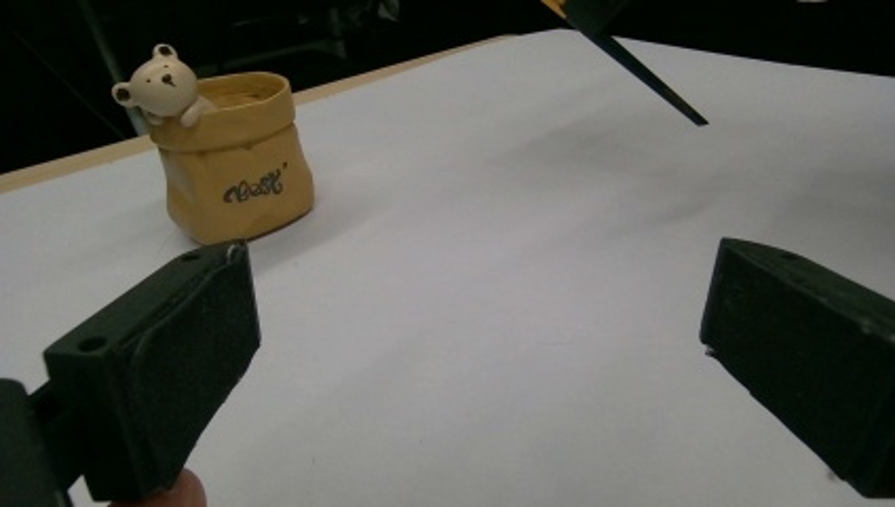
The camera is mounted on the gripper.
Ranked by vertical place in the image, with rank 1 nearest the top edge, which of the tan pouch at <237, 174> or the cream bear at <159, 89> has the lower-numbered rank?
the cream bear

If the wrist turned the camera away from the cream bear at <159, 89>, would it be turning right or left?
right

